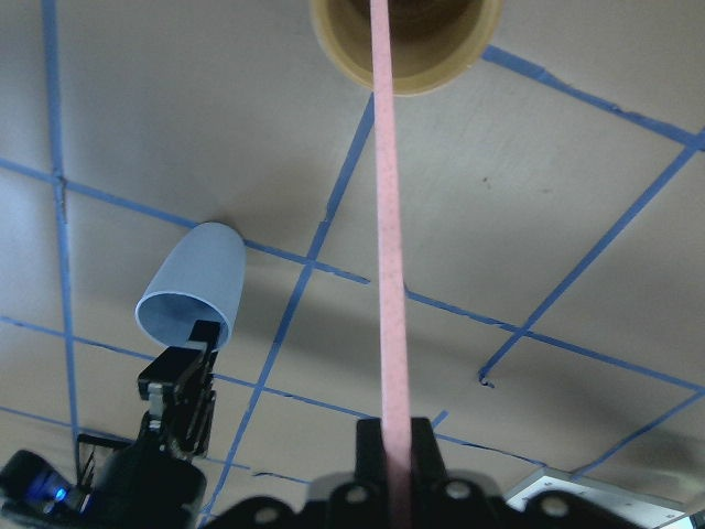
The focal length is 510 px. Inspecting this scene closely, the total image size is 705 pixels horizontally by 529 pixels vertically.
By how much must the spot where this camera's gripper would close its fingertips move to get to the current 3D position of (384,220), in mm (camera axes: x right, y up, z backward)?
(-2, 72, -5)

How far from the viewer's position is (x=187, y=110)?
403 mm

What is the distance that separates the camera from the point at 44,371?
680mm

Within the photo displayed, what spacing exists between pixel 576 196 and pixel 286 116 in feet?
0.813

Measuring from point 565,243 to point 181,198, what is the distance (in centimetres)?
35.1

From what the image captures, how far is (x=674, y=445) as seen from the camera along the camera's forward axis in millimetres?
682

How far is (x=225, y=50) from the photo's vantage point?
368mm

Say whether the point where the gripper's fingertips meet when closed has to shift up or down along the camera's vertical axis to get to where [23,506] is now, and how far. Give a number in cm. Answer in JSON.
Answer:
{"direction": "down", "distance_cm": 11.2}

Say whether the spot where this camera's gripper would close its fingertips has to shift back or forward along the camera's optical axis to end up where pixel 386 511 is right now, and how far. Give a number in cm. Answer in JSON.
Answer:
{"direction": "back", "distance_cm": 5.3}

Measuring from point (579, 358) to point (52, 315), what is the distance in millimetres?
607

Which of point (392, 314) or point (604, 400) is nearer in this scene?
point (392, 314)

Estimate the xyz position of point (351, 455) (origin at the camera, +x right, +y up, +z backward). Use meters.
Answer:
(-0.004, -0.288, -0.774)

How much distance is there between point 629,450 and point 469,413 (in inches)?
9.25

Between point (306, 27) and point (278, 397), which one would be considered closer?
point (306, 27)

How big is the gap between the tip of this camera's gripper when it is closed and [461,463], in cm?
66.2

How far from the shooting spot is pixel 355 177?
0.434 m

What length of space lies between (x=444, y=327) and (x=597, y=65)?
0.974ft

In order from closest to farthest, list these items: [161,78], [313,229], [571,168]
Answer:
[161,78], [571,168], [313,229]

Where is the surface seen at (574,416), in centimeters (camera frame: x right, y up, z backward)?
(28.0, -19.3, -65.3)

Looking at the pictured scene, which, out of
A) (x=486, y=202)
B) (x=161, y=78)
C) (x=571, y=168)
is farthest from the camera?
(x=486, y=202)

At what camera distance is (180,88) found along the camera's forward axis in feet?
1.283

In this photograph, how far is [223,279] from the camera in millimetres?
429

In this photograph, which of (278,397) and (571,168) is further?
(278,397)

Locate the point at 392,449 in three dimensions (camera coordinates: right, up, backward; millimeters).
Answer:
(10, -49, -136)

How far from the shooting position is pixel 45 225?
49.9 cm

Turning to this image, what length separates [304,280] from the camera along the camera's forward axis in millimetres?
524

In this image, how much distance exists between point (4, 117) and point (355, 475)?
445 mm
